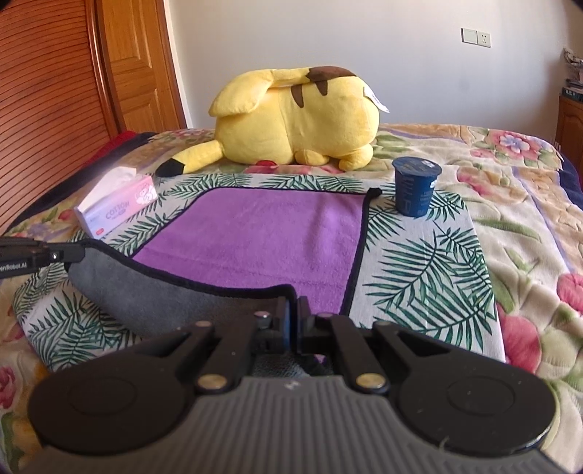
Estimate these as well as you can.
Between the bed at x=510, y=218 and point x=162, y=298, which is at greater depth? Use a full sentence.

Comparing the bed at x=510, y=218 with point x=162, y=298, the object at greater depth is the bed at x=510, y=218.

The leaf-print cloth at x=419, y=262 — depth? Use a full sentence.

From the viewpoint of this photo, the leaf-print cloth at x=419, y=262 is 26.7 cm away.

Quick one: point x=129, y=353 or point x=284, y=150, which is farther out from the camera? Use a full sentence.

For point x=284, y=150 versus point x=129, y=353, the deeper object is point x=284, y=150.

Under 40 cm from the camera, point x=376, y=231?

yes

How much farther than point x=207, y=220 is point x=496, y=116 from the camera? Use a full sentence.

The extra depth of point x=496, y=116 over point x=207, y=220 is 67.6 cm.

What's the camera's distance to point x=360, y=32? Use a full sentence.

Seen from the camera, point x=360, y=32 lies at a depth of 107.9 cm.

